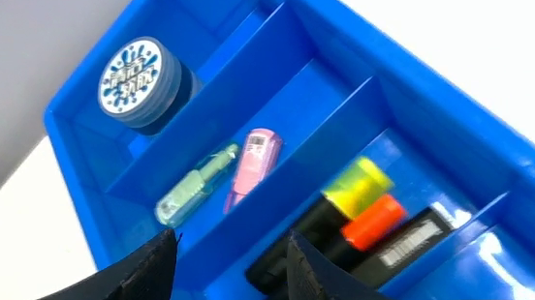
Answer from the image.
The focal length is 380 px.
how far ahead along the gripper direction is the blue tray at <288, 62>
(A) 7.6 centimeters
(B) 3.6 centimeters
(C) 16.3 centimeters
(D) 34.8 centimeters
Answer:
(C) 16.3 centimeters
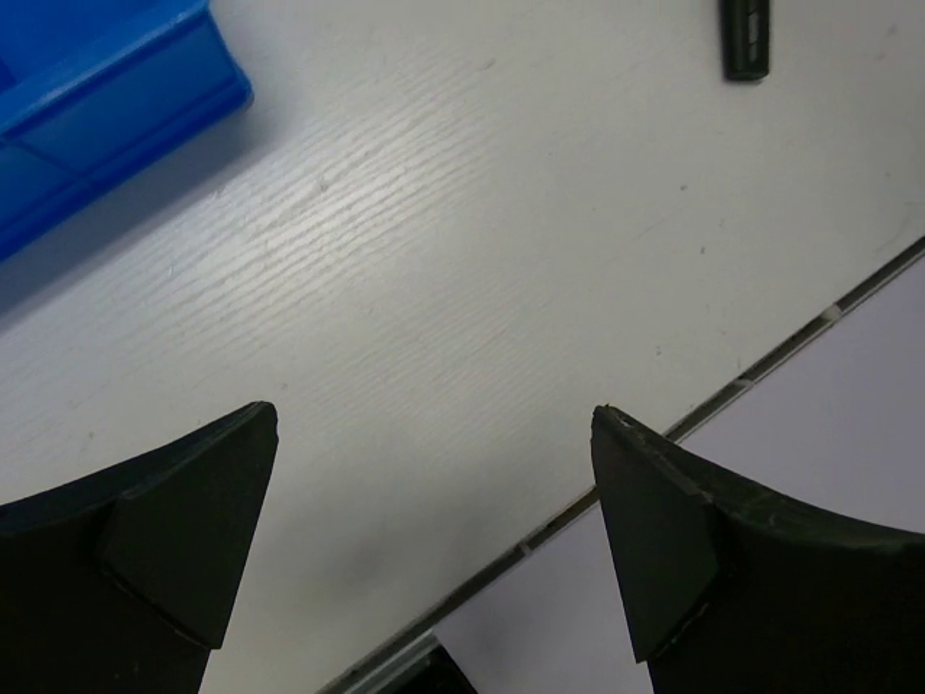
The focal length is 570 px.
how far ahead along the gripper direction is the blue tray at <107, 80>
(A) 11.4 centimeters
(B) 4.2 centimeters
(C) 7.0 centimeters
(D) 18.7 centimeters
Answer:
(A) 11.4 centimeters
